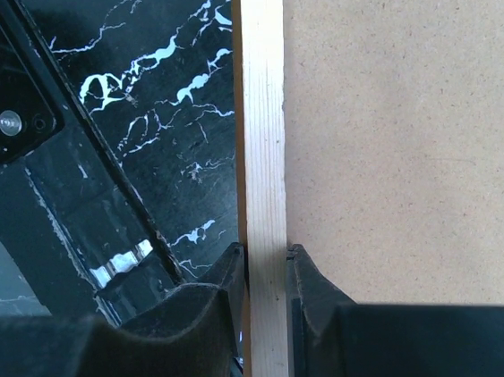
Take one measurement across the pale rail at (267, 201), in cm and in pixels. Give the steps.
Actual span ≈ 1.8 cm
Opposite edges: (239, 202), (284, 201)
Apparent span = √((284 - 239)² + (202 - 201)²) = 45 px
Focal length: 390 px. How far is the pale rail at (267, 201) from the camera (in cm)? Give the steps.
Depth = focal length · actual span / apparent span = 390 · 1.8 / 45 = 15.6 cm
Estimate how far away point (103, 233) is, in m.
0.318
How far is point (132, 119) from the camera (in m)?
0.298
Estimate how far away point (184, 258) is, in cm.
30.9
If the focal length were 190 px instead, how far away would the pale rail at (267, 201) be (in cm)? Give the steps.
Depth = focal length · actual span / apparent span = 190 · 1.8 / 45 = 7.6 cm
